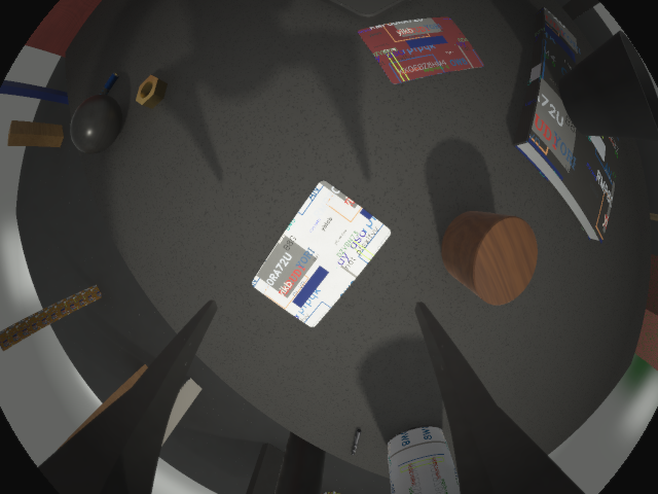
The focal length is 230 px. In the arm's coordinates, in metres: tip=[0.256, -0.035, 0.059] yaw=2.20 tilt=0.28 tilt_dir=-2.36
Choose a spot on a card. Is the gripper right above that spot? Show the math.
Card: pixel (320, 254)
Spot straight below the gripper: (323, 270)
Gap right in the image: about -0.002 m
Gap up in the image: about 0.011 m
Image right, in the arm's axes = (cos(yaw), sin(yaw)) = (cos(2.20), sin(2.20)) = (-0.589, 0.808)
Image up, in the arm's axes = (-sin(yaw), cos(yaw)) = (-0.808, -0.589)
Move = gap right * image right + gap up * image up = -0.002 * (-0.589, 0.808) + 0.011 * (-0.808, -0.589) = (-0.008, -0.008) m
Target = tip + move = (0.256, -0.035) + (-0.008, -0.008) = (0.248, -0.043) m
Distance to move = sqrt((-0.008)^2 + (-0.008)^2) = 0.011 m
Lined up (within 0.02 m)? 0.011 < 0.02, so yes
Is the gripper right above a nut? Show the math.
Nut: pixel (155, 93)
Spot straight below the gripper: (323, 270)
Gap right in the image: about -0.134 m
Gap up in the image: about 0.144 m
Image right, in the arm's axes = (cos(yaw), sin(yaw)) = (cos(2.20), sin(2.20)) = (-0.589, 0.808)
Image up, in the arm's axes = (-sin(yaw), cos(yaw)) = (-0.808, -0.589)
Move = gap right * image right + gap up * image up = -0.134 * (-0.589, 0.808) + 0.144 * (-0.808, -0.589) = (-0.037, -0.193) m
Target = tip + move = (0.256, -0.035) + (-0.037, -0.193) = (0.219, -0.228) m
Distance to move = sqrt((-0.037)^2 + (-0.193)^2) = 0.197 m
Lined up (within 0.02 m)? 0.197 >= 0.02, so no
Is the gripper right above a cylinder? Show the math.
Cylinder: pixel (490, 254)
Spot straight below the gripper: (323, 270)
Gap right in the image: about 0.088 m
Gap up in the image: about 0.020 m
Image right, in the arm's axes = (cos(yaw), sin(yaw)) = (cos(2.20), sin(2.20)) = (-0.589, 0.808)
Image up, in the arm's axes = (-sin(yaw), cos(yaw)) = (-0.808, -0.589)
Move = gap right * image right + gap up * image up = 0.088 * (-0.589, 0.808) + 0.020 * (-0.808, -0.589) = (-0.068, 0.059) m
Target = tip + move = (0.256, -0.035) + (-0.068, 0.059) = (0.188, 0.024) m
Distance to move = sqrt((-0.068)^2 + 0.059^2) = 0.090 m
Lined up (within 0.02 m)? 0.090 >= 0.02, so no
